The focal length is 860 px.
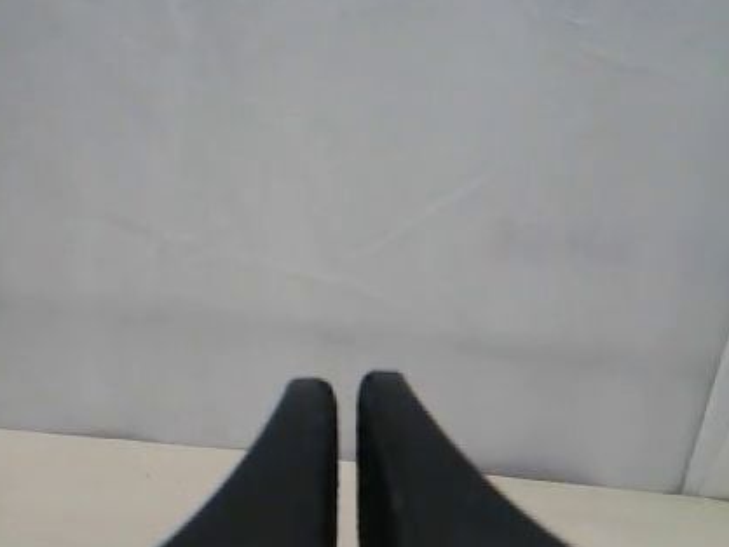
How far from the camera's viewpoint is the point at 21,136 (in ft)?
2.298

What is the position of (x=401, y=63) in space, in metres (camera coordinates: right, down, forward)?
(0.030, -0.170, 0.690)

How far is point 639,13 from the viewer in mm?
684

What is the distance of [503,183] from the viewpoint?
71.3 centimetres

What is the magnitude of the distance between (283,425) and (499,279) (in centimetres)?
63.6

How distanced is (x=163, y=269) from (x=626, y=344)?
0.397m

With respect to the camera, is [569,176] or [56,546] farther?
[569,176]

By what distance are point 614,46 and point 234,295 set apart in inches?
14.53

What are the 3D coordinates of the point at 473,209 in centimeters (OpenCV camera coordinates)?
(9.0, -5.3, 71.7)

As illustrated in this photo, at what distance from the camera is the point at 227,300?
0.730 m

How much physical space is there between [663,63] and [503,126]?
13.2 centimetres

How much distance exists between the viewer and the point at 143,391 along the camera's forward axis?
29.39 inches

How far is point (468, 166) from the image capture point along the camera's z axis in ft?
2.326

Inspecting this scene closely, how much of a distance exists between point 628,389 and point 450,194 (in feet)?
0.748

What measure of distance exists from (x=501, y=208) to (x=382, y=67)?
0.498ft

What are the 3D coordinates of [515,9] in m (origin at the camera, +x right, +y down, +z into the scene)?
(0.119, -0.209, 0.681)

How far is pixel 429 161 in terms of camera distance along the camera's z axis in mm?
707

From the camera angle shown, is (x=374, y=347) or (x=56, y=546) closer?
(x=56, y=546)

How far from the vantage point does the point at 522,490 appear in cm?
75.8

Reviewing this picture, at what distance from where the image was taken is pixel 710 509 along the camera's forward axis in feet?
2.543
